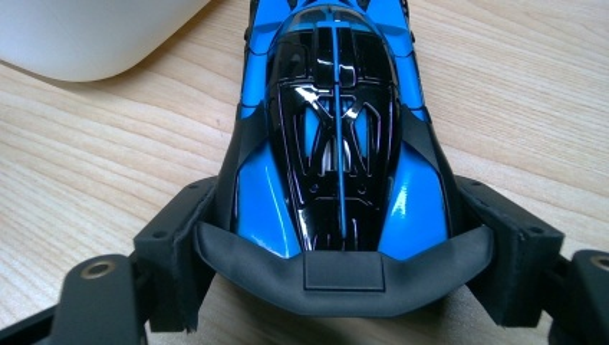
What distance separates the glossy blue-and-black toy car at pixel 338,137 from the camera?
About 7.7 cm

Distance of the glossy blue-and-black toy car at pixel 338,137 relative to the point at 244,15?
About 12.2 cm

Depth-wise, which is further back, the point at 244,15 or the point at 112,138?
The point at 244,15

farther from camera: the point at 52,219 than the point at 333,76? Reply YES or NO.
YES

